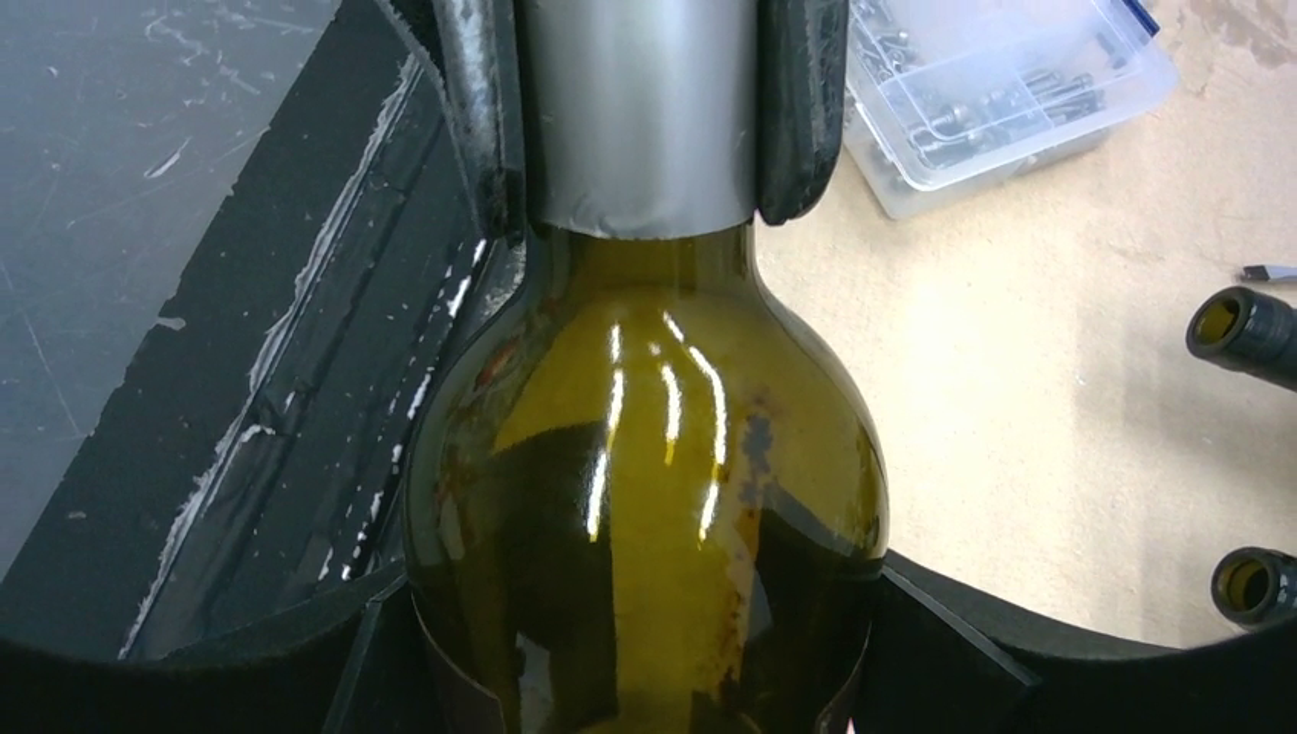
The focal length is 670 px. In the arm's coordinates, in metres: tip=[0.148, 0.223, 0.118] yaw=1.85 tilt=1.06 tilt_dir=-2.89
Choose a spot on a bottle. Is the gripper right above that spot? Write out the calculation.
Bottle: at (643, 444)
Spot straight below the gripper: (649, 538)
Gap right in the picture ≈ -0.005 m
Gap up in the picture ≈ 0.005 m
Picture right, in the arm's axes = (cos(yaw), sin(yaw)) = (cos(1.85), sin(1.85)) = (-0.276, 0.961)
Picture up, in the arm's axes = (-sin(yaw), cos(yaw)) = (-0.961, -0.276)
Move = gap right × picture right + gap up × picture up = -0.005 × (-0.276, 0.961) + 0.005 × (-0.961, -0.276) = (-0.003, -0.006) m
Target = tip + move = (0.148, 0.223) + (-0.003, -0.006) = (0.145, 0.217) m
Distance to move = √((-0.003)² + (-0.006)²) = 0.007 m
Lined up (within 0.02 m)? 0.007 < 0.02, so yes
